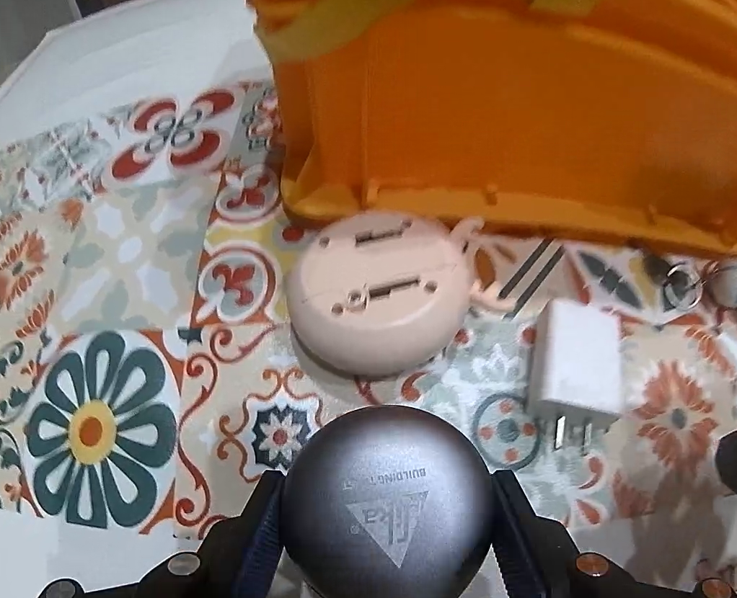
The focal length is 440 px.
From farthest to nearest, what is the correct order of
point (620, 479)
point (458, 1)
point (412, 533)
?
point (620, 479), point (458, 1), point (412, 533)

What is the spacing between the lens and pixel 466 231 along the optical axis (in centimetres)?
18.6

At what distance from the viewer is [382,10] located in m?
0.114

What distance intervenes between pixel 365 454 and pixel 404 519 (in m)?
0.017

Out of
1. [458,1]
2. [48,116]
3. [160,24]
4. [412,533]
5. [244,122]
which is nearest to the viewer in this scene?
[412,533]

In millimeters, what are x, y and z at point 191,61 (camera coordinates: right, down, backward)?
(-149, -207, -317)

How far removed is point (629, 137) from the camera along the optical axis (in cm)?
16.4

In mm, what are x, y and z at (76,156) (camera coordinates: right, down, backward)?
(-214, -114, -265)

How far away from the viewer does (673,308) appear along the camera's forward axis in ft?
0.650

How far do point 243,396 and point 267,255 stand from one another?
71 millimetres

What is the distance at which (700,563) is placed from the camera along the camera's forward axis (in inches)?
5.25

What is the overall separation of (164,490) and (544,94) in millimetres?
218

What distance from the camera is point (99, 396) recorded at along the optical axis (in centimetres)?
17.6

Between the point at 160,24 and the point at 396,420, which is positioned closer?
the point at 396,420

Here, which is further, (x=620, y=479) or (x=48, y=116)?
(x=48, y=116)

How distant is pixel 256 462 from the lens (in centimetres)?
16.3

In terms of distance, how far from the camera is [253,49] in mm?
319

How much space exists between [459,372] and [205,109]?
24.5 cm

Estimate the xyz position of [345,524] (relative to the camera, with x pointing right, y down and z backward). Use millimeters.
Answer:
(-5, 49, -89)

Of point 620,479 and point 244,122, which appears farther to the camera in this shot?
point 244,122

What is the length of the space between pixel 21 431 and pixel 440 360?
211 mm

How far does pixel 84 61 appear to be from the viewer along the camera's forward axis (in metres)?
0.352

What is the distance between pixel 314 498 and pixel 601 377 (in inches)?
4.85
